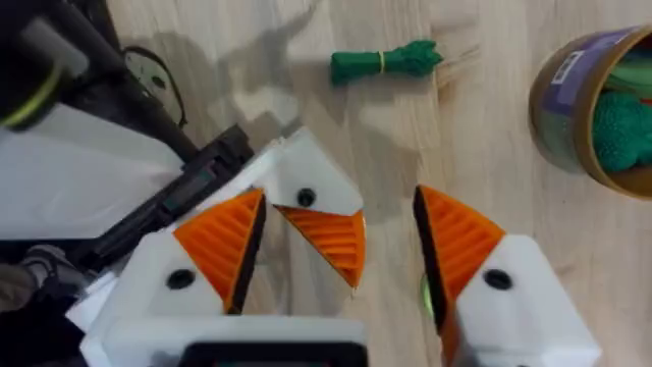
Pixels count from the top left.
Q1. How far into the scene is pixel 157,104, counting from the camera in cm? Leave out the unit.
A1. 21.6

Q2. How far would I have to move to get from pixel 448,186 to pixel 39,204 in a straight line in cm? Leave out the unit.
A2. 34.4

Q3. I'm checking: pixel 207,99 further than 20 cm from the camera?
A3. Yes

